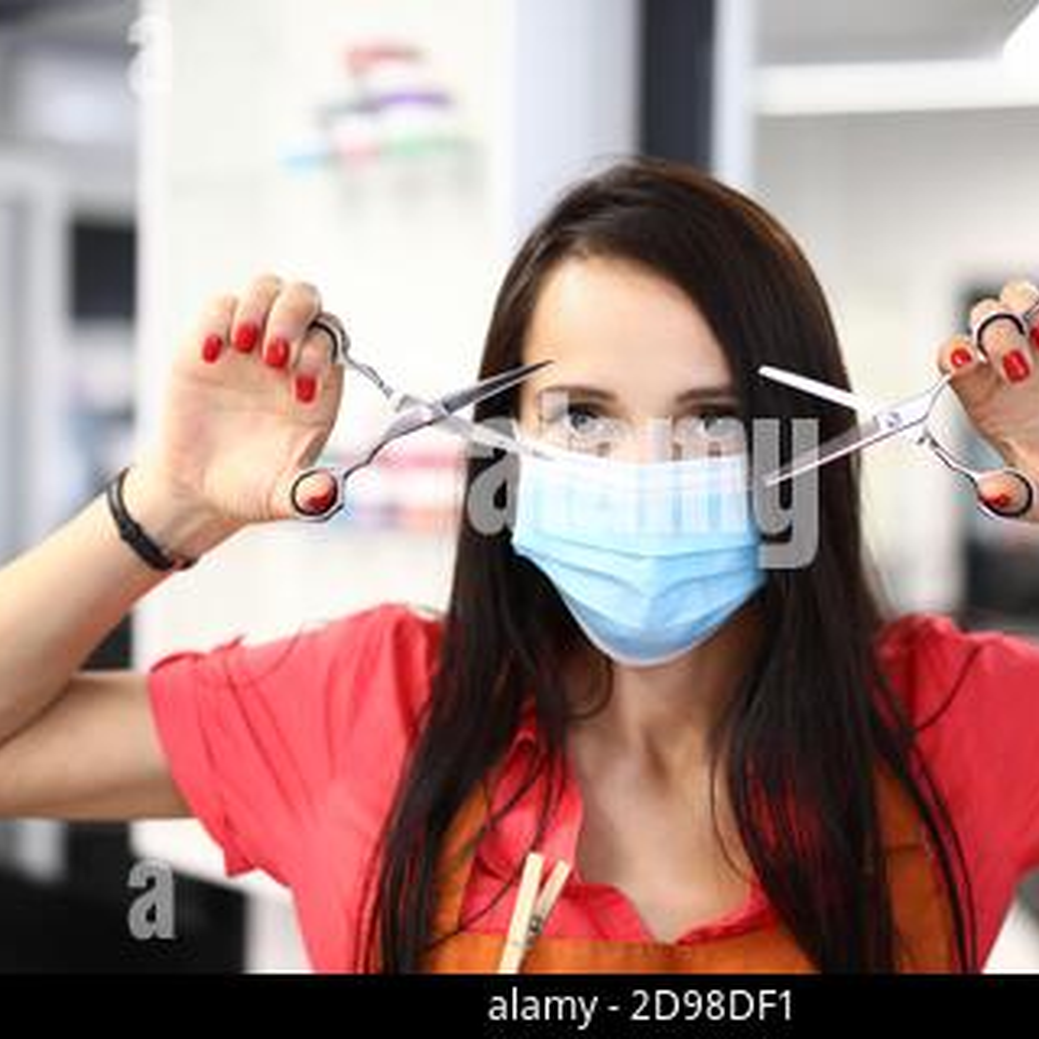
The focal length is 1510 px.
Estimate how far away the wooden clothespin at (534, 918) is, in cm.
81.1
